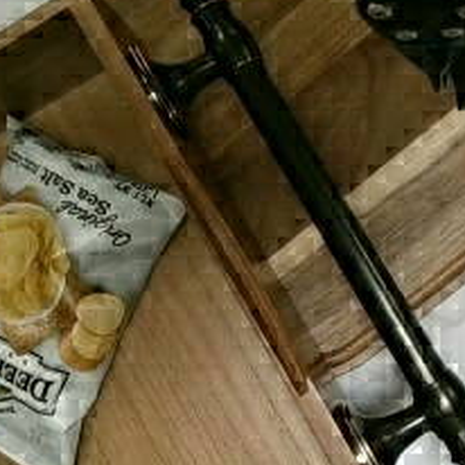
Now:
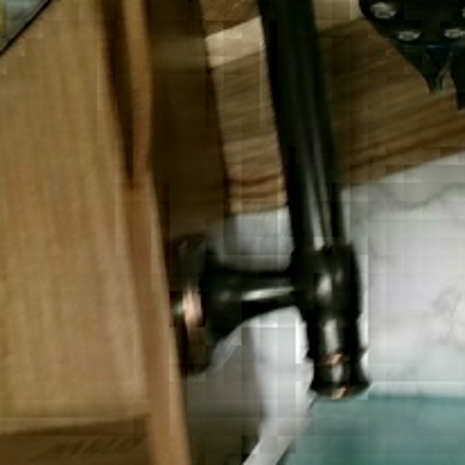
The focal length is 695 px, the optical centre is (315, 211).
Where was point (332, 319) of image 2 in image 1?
[461, 426]
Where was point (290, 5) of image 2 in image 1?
[344, 227]
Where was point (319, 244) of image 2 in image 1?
[429, 378]
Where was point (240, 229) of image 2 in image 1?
[343, 387]
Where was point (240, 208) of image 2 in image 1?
[339, 372]
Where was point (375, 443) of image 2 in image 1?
out of view
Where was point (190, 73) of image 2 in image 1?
[278, 292]
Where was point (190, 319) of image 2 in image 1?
out of view
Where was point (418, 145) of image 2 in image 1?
[447, 277]
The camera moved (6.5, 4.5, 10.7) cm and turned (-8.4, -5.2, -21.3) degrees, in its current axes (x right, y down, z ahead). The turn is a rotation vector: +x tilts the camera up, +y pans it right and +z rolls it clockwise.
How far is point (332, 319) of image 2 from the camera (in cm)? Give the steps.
In image 1: (461, 426)
Lens distortion: small
Without the rotation = (461, 426) rotated by (8.4, 5.2, 21.3) degrees = (451, 372)
Disparity in x = 451 - 332 = 119 px
Pixels from centre = 451 - 315 = 136 px
Depth = (focal length · move right - pixels from centre · move ahead) / disparity = (695 · 6.5 - 136 · 10.7) / 119 = (4517.5 - 1455.2) / 119 = 3062.3 / 119 = 25.7 cm
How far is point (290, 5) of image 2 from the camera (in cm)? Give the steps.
In image 1: (344, 227)
Lens distortion: small
Without the rotation = (344, 227) rotated by (8.4, 5.2, 21.3) degrees = (418, 148)
Disparity in y = 148 - 5 = 143 px
Pixels from centre = 148 - 211 = -63 px
Depth = (focal length · move down - pixels from centre · move ahead) / disparity = (695 · 4.5 - (-63) · 10.7) / 143 = (3127.5 - (-674.1)) / 143 = 3801.6 / 143 = 26.6 cm
